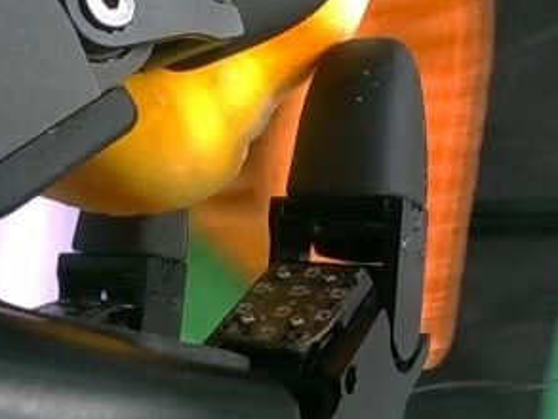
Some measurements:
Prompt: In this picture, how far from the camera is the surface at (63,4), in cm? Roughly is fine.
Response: about 10 cm

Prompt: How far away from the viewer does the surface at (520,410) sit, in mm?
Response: about 852 mm

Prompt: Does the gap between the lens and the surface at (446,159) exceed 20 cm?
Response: yep

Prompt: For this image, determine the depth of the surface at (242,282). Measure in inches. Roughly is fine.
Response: about 15 in

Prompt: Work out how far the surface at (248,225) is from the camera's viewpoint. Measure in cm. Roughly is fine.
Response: about 32 cm

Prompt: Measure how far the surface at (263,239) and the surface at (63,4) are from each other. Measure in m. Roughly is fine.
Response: about 0.23 m

